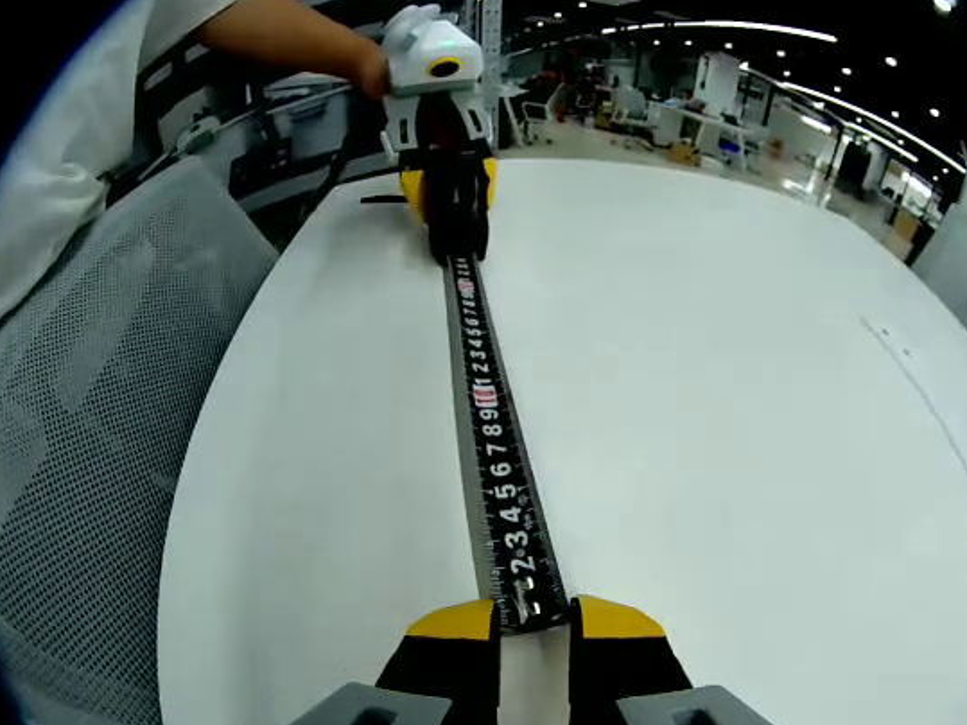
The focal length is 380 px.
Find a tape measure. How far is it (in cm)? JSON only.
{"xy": [515, 550], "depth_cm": 12.7}
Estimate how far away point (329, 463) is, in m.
0.149
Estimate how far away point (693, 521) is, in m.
0.142
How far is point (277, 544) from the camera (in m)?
0.123
